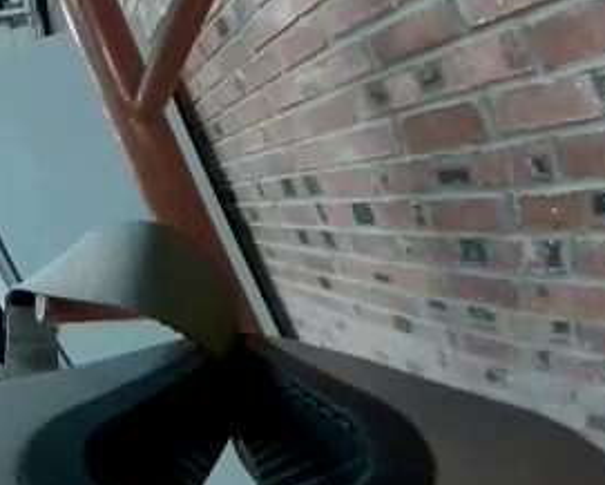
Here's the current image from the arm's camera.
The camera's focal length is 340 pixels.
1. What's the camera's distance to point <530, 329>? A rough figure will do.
About 0.44 m.
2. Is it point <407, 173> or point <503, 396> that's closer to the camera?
Point <407, 173>.
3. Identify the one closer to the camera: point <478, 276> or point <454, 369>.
Point <478, 276>.
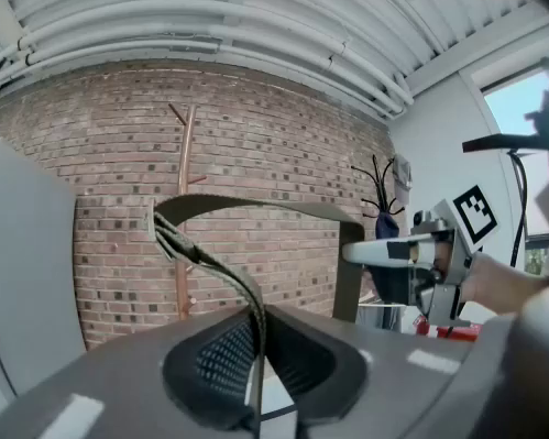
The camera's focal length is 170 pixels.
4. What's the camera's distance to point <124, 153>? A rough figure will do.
About 0.65 m.
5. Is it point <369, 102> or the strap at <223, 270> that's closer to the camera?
The strap at <223, 270>.
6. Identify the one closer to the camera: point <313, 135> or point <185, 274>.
Point <185, 274>.
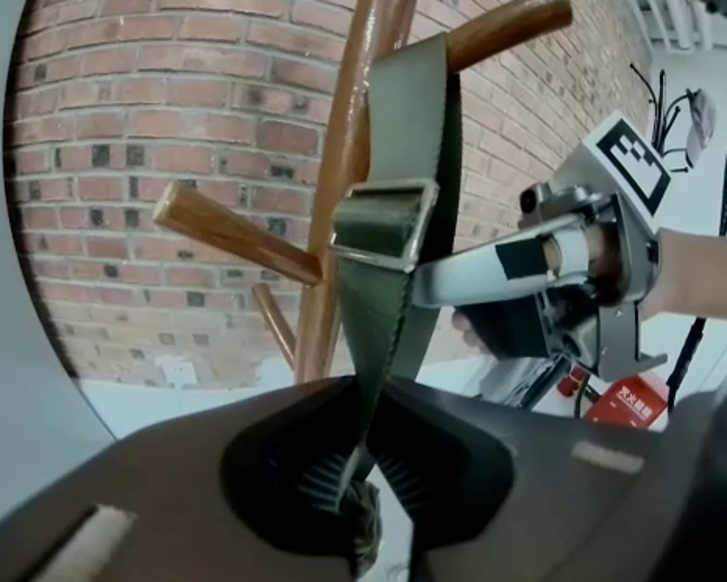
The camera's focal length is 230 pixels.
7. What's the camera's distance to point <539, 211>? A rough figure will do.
About 0.14 m.
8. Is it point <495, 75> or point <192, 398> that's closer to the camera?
Point <495, 75>.
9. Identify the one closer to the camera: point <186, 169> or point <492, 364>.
Point <186, 169>.
